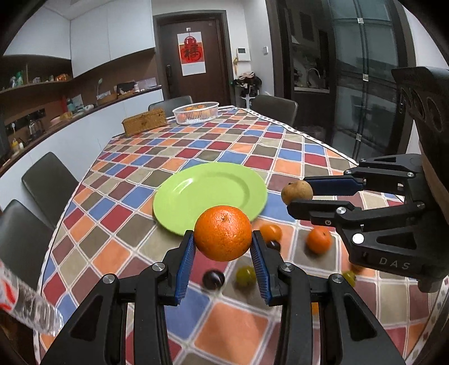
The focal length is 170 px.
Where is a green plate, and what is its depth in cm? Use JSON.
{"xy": [198, 188], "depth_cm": 36.3}
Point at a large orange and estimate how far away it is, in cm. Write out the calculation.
Pixel: (222, 232)
Endpoints: (193, 233), (251, 233)
Apparent size = 251 - 193 = 58 px
Physical size ~ 3.8 cm
Distance from the camera = focal length * physical size / apparent size = 170 * 3.8 / 58 = 11.1 cm
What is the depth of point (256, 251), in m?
0.100
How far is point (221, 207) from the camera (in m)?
0.118
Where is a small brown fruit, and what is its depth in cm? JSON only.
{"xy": [300, 189], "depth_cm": 13.4}
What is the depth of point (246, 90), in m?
1.922
